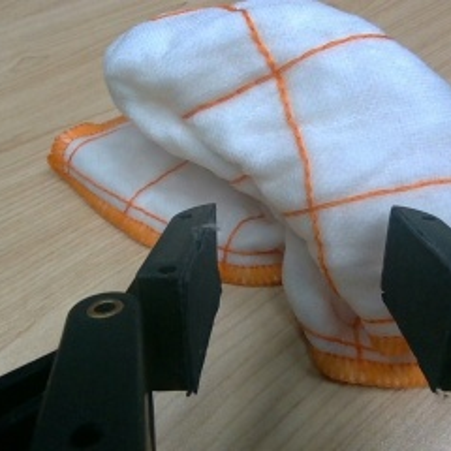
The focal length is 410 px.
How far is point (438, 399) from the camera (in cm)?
12.4
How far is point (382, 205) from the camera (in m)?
0.10
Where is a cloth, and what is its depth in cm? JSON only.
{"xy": [290, 123], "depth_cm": 11.8}
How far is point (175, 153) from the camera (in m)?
0.14
